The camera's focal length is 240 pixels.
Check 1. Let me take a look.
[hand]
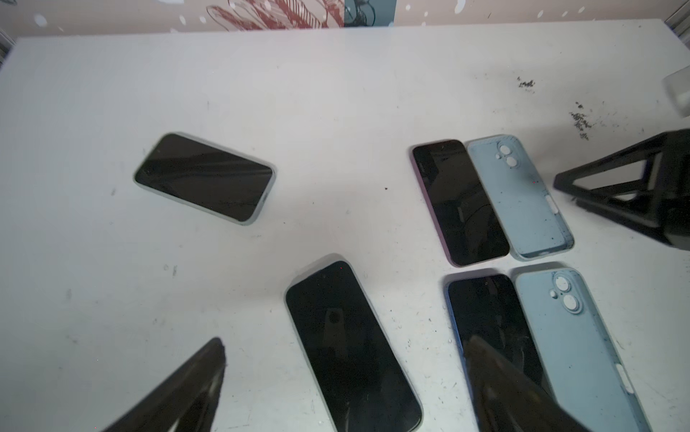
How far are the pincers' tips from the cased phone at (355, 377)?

about 14.9 cm

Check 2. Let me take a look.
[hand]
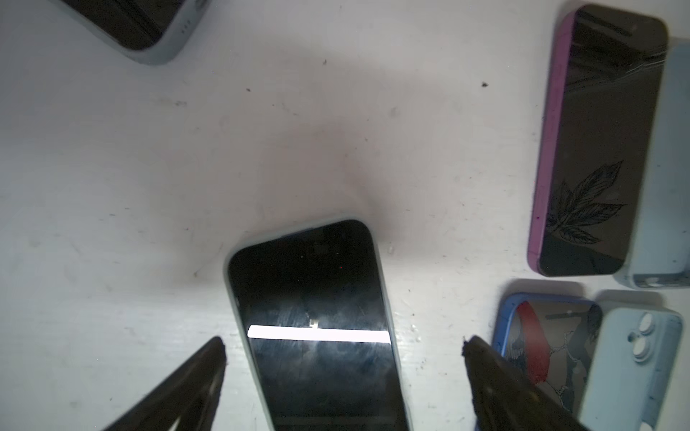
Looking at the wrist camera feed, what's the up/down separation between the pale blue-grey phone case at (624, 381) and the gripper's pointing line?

10.0 cm down

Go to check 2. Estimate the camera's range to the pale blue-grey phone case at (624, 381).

about 18.0 cm

